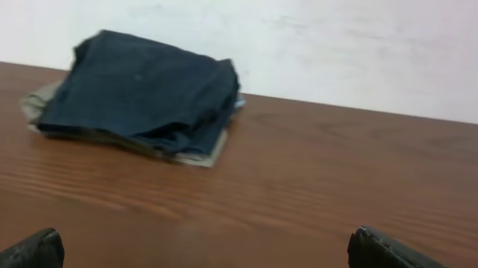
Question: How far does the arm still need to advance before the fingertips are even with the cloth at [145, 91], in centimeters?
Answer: The cloth at [145, 91]: 33.6 centimeters.

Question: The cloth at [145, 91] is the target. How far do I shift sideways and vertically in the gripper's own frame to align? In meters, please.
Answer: Move 0.086 meters left and 0.059 meters down.

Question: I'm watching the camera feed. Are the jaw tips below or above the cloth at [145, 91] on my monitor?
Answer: In the photo, the jaw tips are below the cloth at [145, 91].

